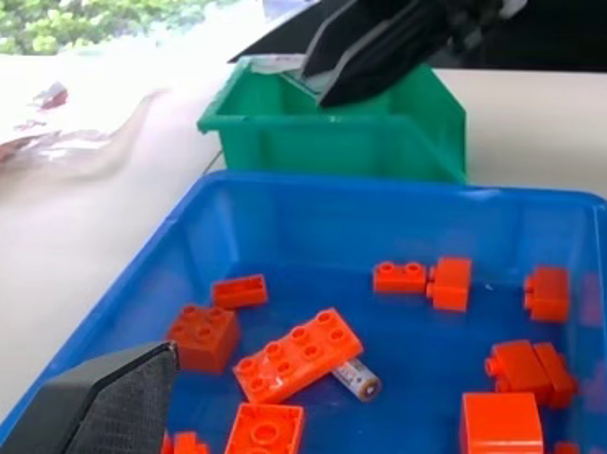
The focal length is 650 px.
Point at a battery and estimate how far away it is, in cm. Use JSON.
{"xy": [353, 374], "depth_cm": 31.1}
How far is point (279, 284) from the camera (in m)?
0.385
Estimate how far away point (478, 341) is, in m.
0.336
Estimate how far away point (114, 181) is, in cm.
53.3
